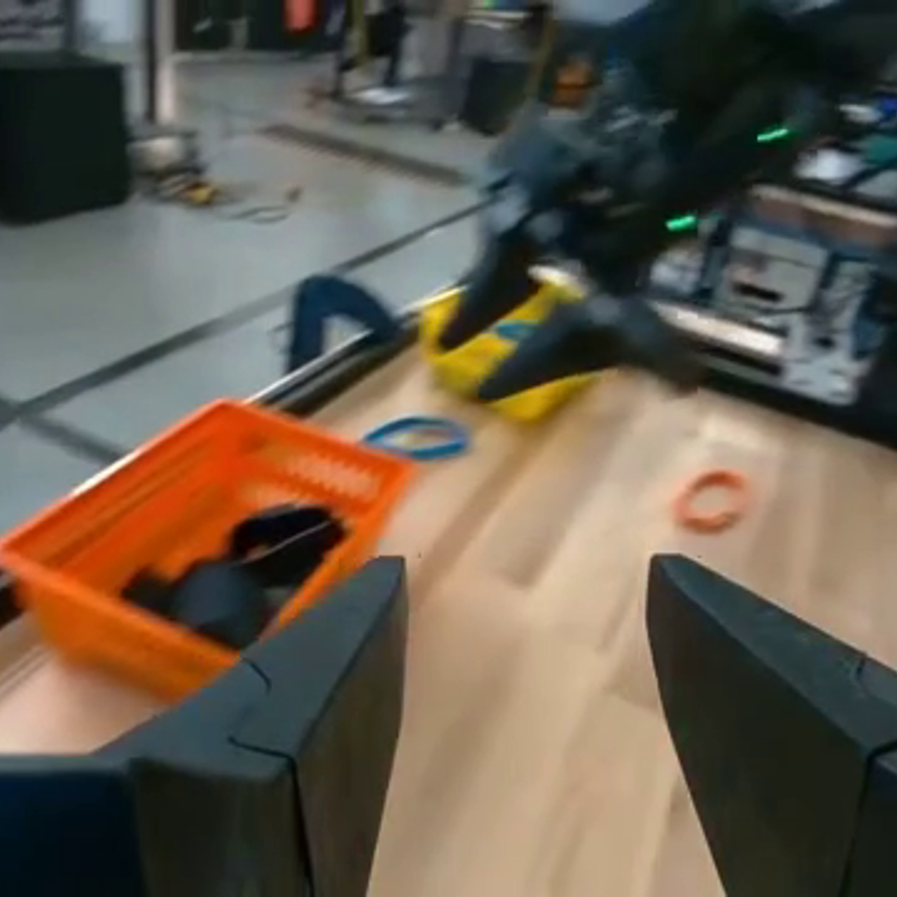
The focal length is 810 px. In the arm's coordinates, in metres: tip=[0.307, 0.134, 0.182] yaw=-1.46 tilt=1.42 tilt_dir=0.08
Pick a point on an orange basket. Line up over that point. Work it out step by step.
Orange basket: at (240, 462)
Spot straight below the gripper: below the image
Offset right in the image ~ -0.105 m
Offset up in the image ~ 0.277 m
Image right, in the arm's axes = (cos(yaw), sin(yaw)) = (cos(-1.46), sin(-1.46)) = (0.111, -0.994)
Image up, in the arm's axes = (-sin(yaw), cos(yaw)) = (0.994, 0.111)
Move = offset right * image right + offset up * image up = -0.105 * (0.111, -0.994) + 0.277 * (0.994, 0.111) = (0.264, 0.135) m
Goal = tip + move = (0.307, 0.134) + (0.264, 0.135) = (0.571, 0.269) m
Length of the move = sqrt(0.264**2 + 0.135**2) = 0.297 m
Lined up before the move (within 0.02 m)? 0.297 >= 0.02, so no
